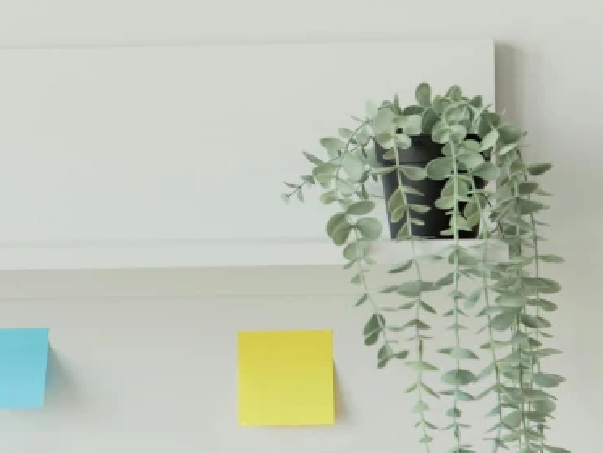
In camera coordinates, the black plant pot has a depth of 4.1 ft.
